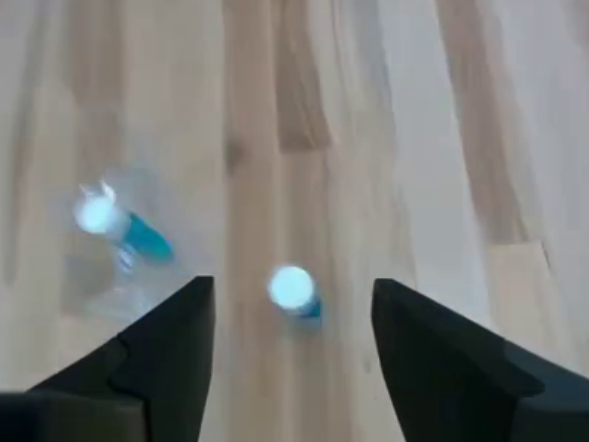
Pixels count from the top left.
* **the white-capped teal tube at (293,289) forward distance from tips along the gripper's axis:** 11.8 cm.
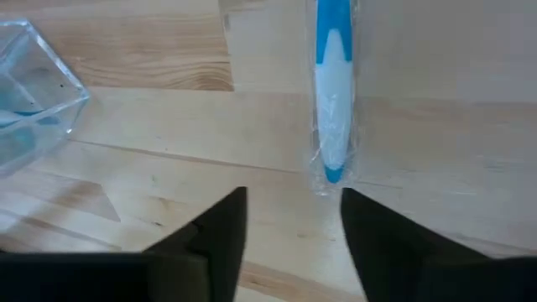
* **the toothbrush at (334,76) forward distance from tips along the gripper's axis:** 0.7 cm.
